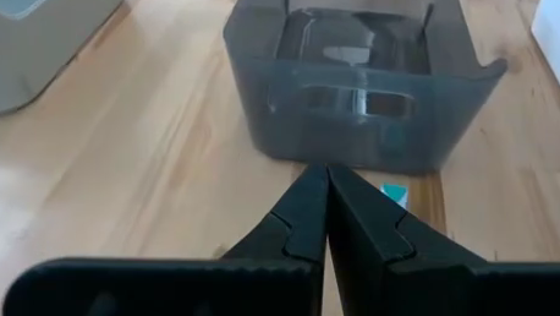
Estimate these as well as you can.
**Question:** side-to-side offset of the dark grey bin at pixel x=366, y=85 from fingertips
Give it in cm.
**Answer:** Right by 2.3 centimeters

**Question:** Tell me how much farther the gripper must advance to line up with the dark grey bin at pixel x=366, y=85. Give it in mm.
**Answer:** 81 millimeters

